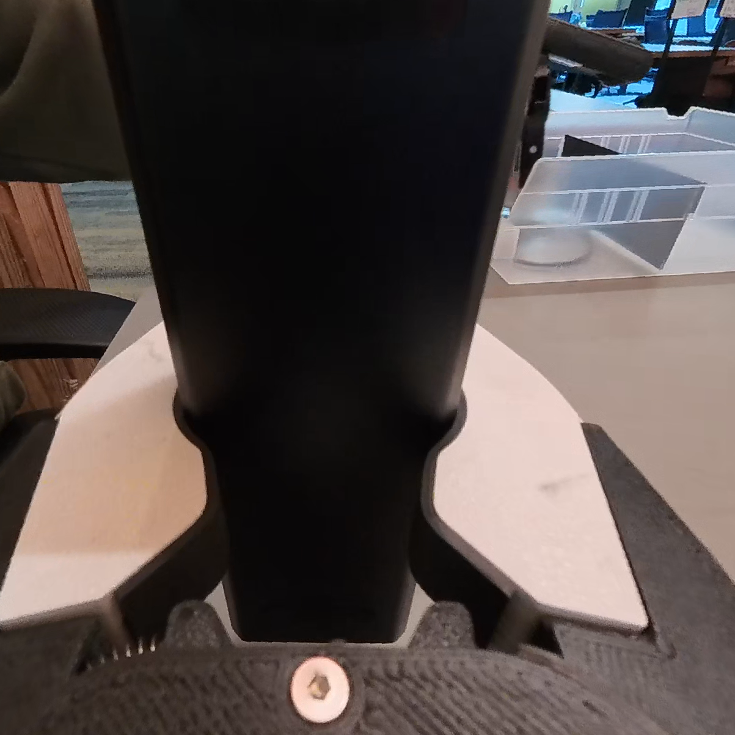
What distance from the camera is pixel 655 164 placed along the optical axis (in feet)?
1.196

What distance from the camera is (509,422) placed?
0.093 m

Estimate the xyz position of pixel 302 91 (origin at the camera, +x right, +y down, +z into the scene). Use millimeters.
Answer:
(-8, -31, 53)

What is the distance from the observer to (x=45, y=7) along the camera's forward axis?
10.83 inches

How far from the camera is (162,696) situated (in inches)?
1.94

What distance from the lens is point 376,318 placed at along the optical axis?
72 millimetres

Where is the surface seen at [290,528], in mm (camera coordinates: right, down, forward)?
(-16, 32, 98)

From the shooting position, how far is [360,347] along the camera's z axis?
75mm

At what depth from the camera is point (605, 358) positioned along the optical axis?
0.332m

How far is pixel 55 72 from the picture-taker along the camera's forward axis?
29.1 centimetres

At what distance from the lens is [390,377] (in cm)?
7.9

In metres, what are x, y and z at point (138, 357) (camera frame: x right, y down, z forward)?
(-0.050, -0.002, 0.101)
